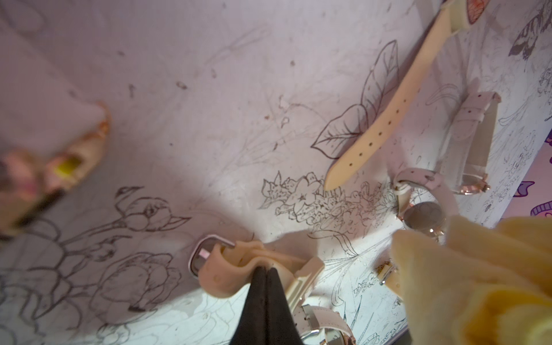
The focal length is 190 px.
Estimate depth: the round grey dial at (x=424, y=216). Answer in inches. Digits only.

5.8

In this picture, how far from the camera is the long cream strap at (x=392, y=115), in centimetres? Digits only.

10.0

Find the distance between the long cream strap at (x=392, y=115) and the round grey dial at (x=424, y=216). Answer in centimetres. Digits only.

9.3

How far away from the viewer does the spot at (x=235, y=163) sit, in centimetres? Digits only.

7.8

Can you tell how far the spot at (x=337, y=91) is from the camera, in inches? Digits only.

3.5

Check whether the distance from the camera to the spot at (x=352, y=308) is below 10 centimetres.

no

